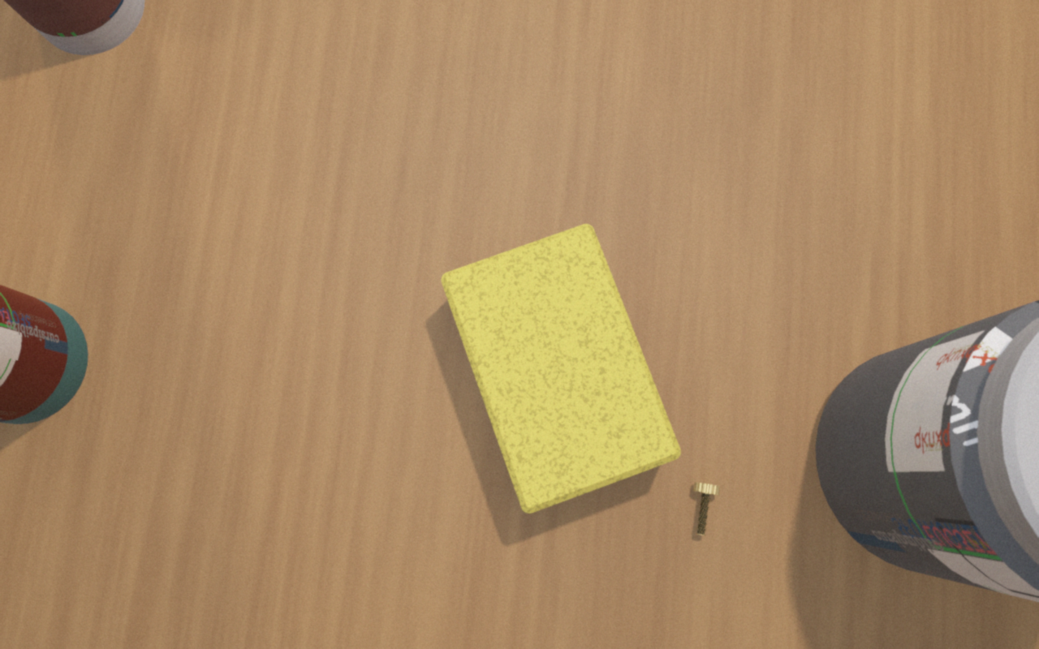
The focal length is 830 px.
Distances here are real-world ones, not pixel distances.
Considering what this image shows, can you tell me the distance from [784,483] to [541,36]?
0.682 ft

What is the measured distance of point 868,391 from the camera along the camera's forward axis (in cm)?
28.0

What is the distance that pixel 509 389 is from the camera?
0.289 meters

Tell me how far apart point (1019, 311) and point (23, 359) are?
311 mm

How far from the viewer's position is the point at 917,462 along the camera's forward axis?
23.3 cm

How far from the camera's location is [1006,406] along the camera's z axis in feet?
0.651

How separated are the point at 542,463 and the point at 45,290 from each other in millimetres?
213

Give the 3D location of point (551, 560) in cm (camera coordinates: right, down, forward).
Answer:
(1.2, 8.9, 31.4)

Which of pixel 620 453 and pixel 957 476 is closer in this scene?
pixel 957 476

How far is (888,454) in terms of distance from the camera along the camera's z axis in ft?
0.825

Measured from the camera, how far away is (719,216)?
338mm

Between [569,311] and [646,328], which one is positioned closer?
[569,311]

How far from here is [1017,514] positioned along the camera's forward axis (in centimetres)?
19.7

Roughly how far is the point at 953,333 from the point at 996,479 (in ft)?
0.203

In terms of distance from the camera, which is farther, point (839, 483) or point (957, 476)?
point (839, 483)

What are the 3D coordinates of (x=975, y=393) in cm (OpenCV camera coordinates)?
(11.7, 1.8, 21.4)

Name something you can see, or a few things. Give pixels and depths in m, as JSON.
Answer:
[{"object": "bolt", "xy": [704, 504], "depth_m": 0.312}]

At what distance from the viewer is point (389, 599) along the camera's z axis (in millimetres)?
312
